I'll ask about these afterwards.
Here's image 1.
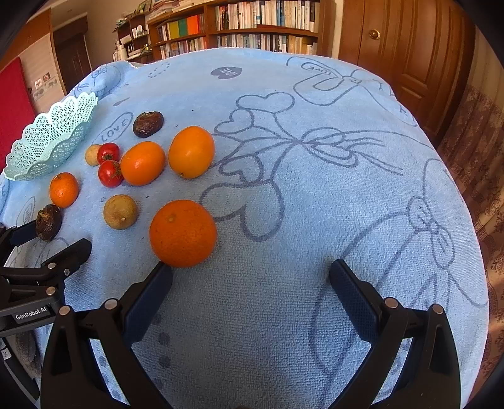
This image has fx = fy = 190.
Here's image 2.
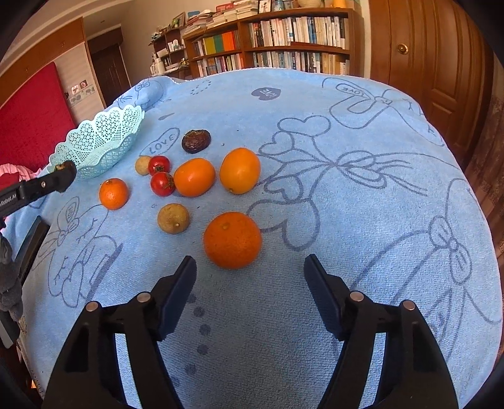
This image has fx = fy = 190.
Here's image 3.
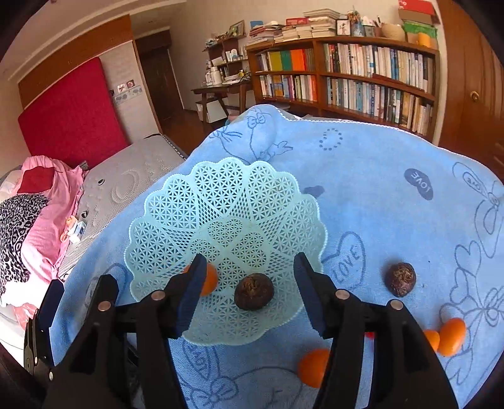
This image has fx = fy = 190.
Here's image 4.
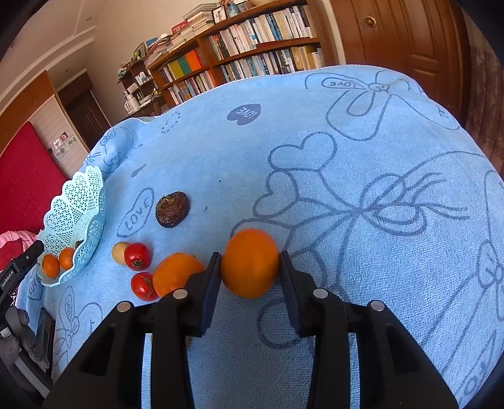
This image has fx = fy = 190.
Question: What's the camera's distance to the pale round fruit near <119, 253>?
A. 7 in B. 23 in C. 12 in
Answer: A

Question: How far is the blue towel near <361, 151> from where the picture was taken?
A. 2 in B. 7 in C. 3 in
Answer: B

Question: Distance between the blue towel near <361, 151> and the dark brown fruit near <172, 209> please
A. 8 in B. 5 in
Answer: A

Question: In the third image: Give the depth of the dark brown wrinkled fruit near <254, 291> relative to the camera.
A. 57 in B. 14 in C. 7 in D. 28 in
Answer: C

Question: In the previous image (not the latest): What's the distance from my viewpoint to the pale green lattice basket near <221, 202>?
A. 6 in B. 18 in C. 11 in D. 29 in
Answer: C

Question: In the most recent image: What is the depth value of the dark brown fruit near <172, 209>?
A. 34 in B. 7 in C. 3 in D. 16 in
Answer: B

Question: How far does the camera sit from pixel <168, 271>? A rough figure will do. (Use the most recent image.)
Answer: 5 in

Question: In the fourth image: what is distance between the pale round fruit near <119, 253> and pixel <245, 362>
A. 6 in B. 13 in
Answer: A

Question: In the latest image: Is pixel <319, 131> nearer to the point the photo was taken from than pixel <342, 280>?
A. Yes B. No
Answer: B

